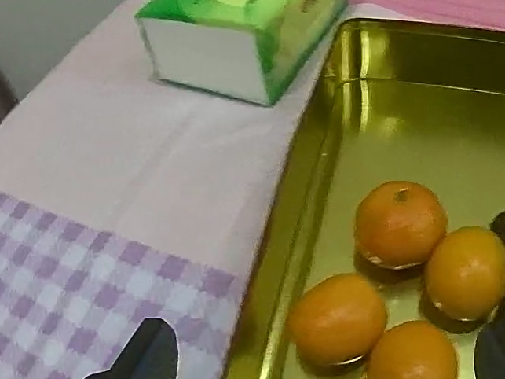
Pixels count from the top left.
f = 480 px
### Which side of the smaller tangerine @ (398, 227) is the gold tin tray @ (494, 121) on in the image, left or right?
Right

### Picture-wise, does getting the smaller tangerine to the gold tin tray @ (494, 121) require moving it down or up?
Up

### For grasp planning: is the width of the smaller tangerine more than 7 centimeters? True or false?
False

